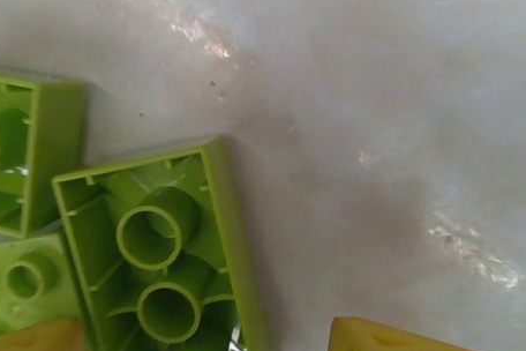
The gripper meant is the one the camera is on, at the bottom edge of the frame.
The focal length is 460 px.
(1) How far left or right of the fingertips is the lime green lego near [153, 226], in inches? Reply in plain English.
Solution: The lateral offset of the lime green lego near [153, 226] from the gripper fingertips is 0.5 inches left.
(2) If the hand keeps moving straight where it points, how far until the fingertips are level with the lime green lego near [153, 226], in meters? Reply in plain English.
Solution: The forward offset of the lime green lego near [153, 226] from the gripper's fingertips along the tool axis is 0.015 meters.
